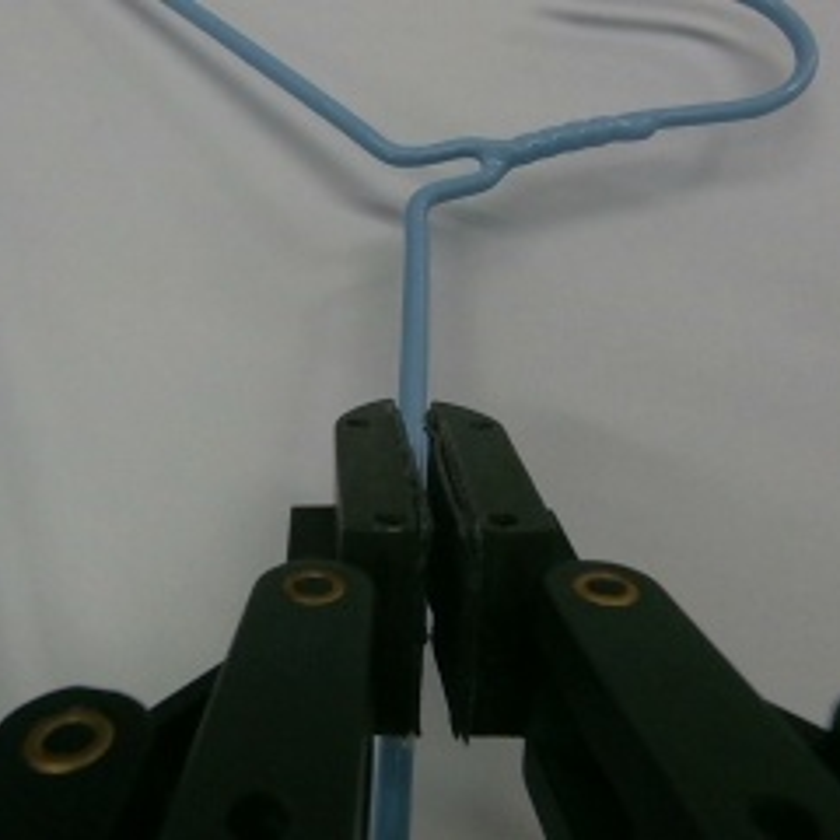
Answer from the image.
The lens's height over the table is 0.12 metres.
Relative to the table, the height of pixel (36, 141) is 0.00 metres.
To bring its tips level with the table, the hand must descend 0.02 metres.
